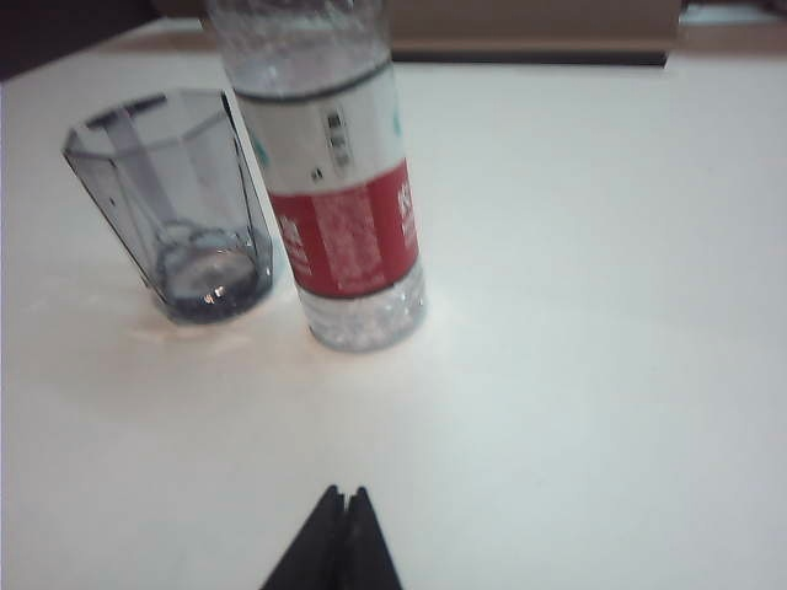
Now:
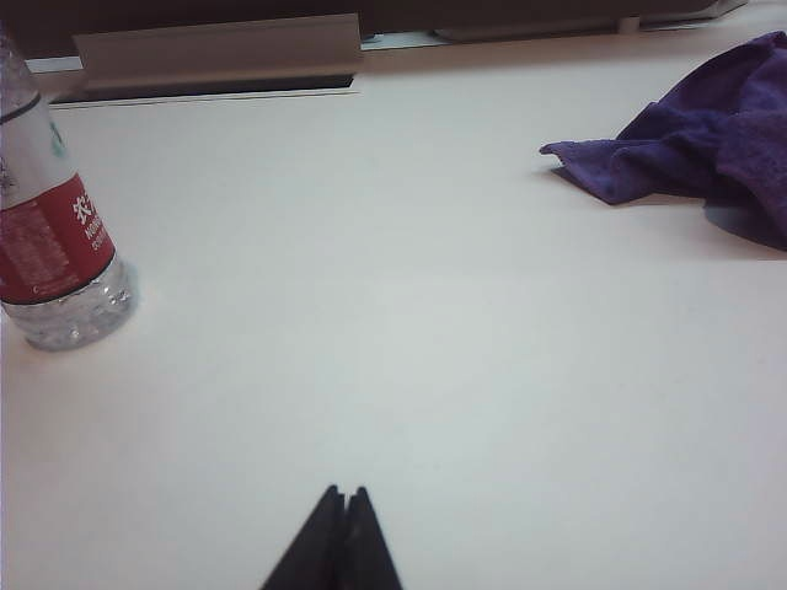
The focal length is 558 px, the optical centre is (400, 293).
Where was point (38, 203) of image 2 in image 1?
[368, 190]
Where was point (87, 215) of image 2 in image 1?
[407, 207]
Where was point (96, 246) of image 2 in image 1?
[408, 244]
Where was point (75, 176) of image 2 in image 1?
[404, 159]
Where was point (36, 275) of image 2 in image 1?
[345, 270]
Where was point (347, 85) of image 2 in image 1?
[661, 65]
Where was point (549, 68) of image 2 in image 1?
out of view
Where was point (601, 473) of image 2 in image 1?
out of view
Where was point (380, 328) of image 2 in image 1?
[767, 429]
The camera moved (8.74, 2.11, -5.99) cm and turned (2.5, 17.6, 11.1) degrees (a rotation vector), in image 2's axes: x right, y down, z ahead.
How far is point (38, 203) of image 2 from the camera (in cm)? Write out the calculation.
Same point in image 1: (368, 190)
Lens distortion: small
Corrected for the turn = (368, 190) rotated by (-2.5, -17.6, -11.1) degrees = (170, 234)
Parallax in x = 170 − 38 = 132 px
Pixels from centre = 170 − 400 = -230 px
Depth = (focal length × move right − pixels from centre × move ahead) / parallax = (558 × 8.74 − (-230) × (-5.99)) / 132 = (4876.92 − 1377.7) / 132 = 3499.22 / 132 = 26.5 cm
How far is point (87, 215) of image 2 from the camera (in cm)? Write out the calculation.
Same point in image 1: (407, 207)
Lens distortion: small
Corrected for the turn = (407, 207) rotated by (-2.5, -17.6, -11.1) degrees = (217, 246)
Parallax in x = 217 − 87 = 130 px
Pixels from centre = 217 − 400 = -183 px
Depth = (focal length × move right − pixels from centre × move ahead) / parallax = (558 × 8.74 − (-183) × (-5.99)) / 130 = (4876.92 − 1096.17) / 130 = 3780.75 / 130 = 29.1 cm
